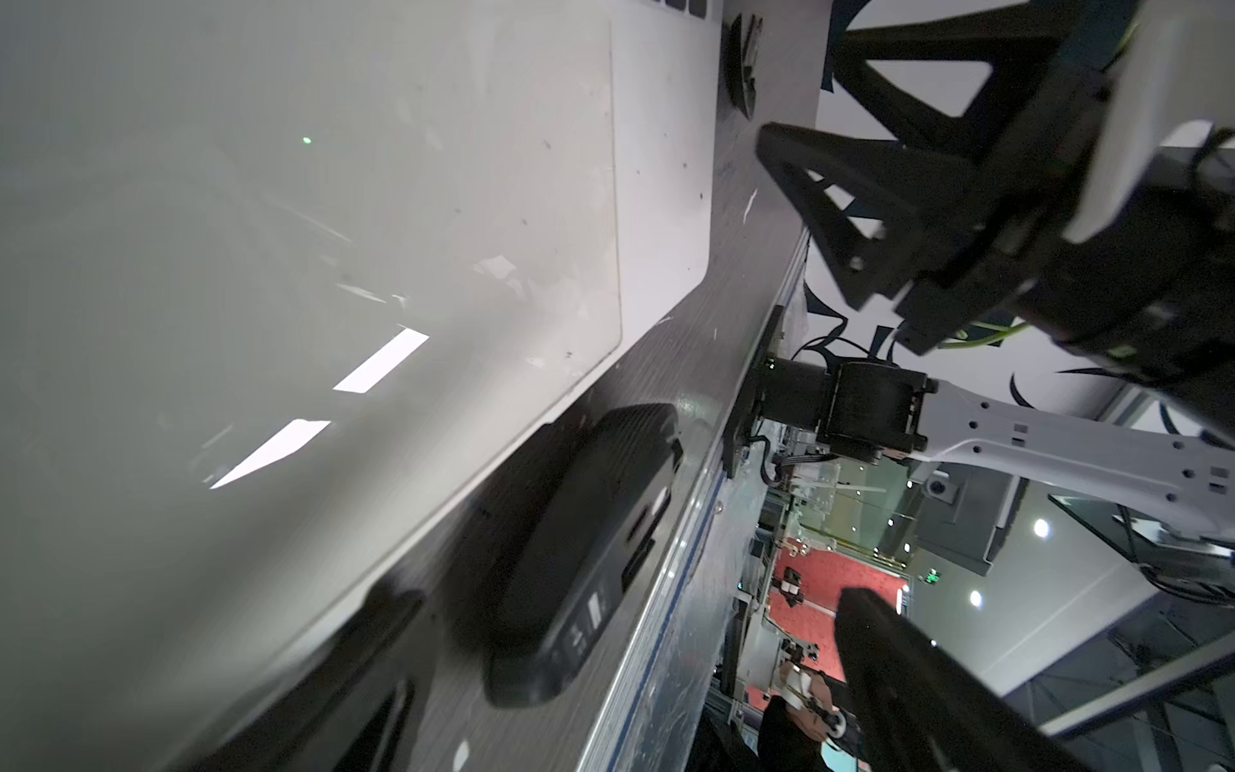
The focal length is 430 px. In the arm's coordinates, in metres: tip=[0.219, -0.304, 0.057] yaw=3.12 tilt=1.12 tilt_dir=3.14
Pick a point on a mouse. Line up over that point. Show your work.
Mouse: at (580, 554)
Where the gripper would land: (480, 544)
Offset right in the picture ≈ 0.013 m
Offset up in the picture ≈ -0.006 m
Picture right, in the arm's axes = (cos(yaw), sin(yaw)) = (cos(3.12), sin(3.12)) = (-1.000, 0.022)
Picture up, in the arm's axes = (-sin(yaw), cos(yaw)) = (-0.022, -1.000)
Move = offset right * picture right + offset up * picture up = 0.013 * (-1.000, 0.022) + (-0.006) * (-0.022, -1.000) = (-0.013, 0.006) m
Target = tip + move = (0.219, -0.304) + (-0.013, 0.006) = (0.206, -0.298) m
Distance to move = sqrt((-0.013)^2 + 0.006^2) = 0.014 m
Lined up before the move (within 0.02 m)? 0.014 < 0.02, so yes
